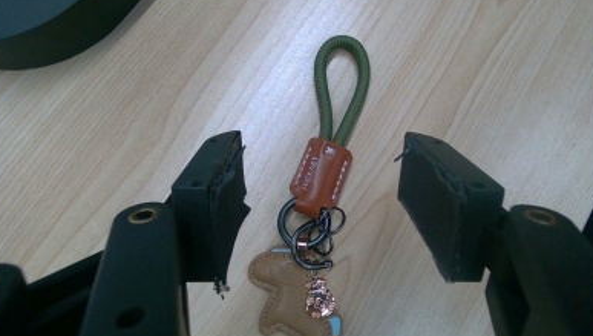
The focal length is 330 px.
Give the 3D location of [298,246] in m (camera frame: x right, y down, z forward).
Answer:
(0.001, 0.039, 0.168)

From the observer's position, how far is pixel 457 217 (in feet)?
0.263

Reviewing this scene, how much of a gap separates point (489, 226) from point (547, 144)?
0.147 metres

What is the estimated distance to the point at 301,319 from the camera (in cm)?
16.6

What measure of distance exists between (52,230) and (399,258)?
18.7cm

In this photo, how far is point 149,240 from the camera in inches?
2.70

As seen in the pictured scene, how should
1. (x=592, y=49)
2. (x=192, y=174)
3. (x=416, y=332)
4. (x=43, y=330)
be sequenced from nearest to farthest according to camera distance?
(x=43, y=330) → (x=192, y=174) → (x=416, y=332) → (x=592, y=49)

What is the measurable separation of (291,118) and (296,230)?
6.3 centimetres

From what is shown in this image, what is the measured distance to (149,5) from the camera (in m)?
0.200

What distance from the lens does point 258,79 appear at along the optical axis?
0.193m

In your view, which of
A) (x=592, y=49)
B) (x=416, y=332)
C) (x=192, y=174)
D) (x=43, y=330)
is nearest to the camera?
(x=43, y=330)

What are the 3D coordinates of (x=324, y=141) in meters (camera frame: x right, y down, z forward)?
(0.015, -0.014, 0.175)

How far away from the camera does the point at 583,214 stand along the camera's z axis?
0.590 feet

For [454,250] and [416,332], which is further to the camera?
[416,332]

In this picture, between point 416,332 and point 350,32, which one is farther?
point 350,32

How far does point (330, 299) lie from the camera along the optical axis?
0.169m

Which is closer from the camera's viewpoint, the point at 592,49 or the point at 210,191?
the point at 210,191

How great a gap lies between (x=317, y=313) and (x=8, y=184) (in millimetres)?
182

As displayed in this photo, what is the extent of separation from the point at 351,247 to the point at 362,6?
0.142 meters

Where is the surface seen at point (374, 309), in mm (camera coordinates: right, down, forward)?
(41, 73, 173)

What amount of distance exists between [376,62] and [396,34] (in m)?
0.022

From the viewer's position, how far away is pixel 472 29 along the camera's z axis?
0.196m

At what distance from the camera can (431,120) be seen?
0.188m
